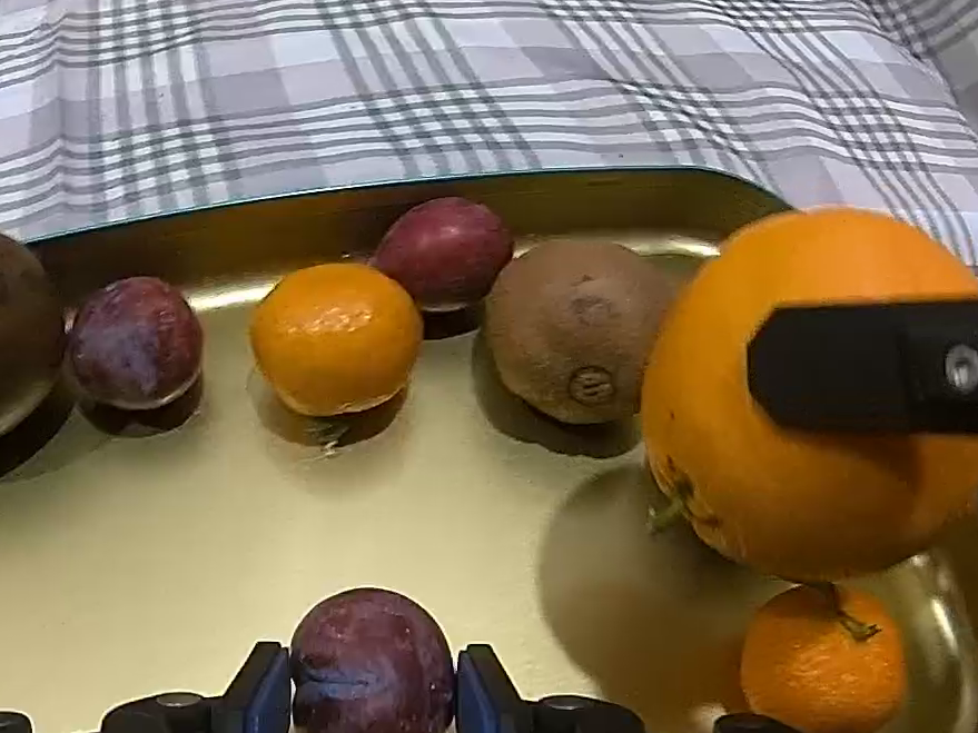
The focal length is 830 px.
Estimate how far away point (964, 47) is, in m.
0.327
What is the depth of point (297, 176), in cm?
25.1
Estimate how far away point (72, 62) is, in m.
0.293
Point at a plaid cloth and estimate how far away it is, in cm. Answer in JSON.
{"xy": [319, 69], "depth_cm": 29.2}
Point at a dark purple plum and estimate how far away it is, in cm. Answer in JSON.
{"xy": [371, 683], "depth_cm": 14.5}
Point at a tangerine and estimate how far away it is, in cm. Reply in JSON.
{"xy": [334, 337], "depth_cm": 20.8}
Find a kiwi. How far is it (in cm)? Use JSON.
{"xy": [575, 346], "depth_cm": 20.2}
